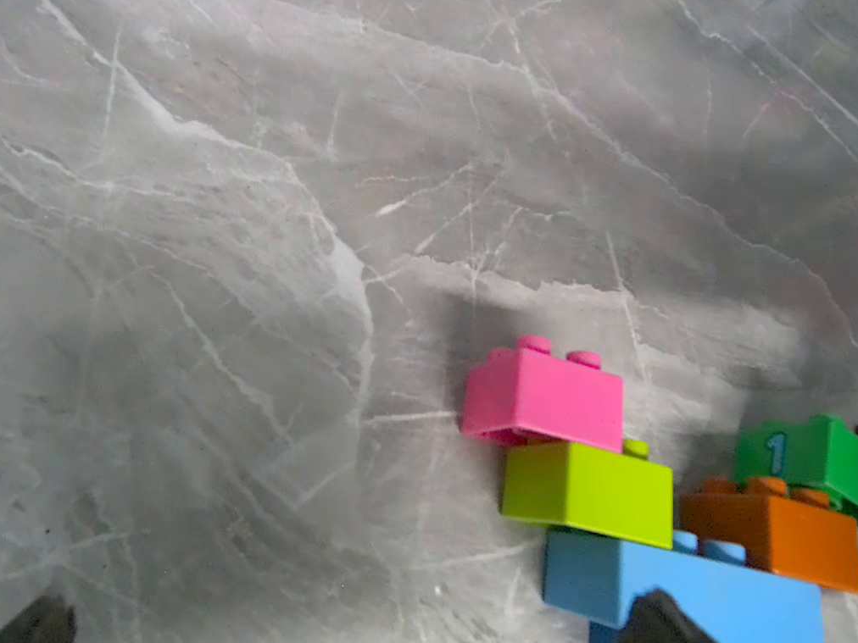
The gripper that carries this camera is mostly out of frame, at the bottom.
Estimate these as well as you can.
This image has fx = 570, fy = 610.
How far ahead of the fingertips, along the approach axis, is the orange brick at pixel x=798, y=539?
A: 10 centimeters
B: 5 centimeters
B
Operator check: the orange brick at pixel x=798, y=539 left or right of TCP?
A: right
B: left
A
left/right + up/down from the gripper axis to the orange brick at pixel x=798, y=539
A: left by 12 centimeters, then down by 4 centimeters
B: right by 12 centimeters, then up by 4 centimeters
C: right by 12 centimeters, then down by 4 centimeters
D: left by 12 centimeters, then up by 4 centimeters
C
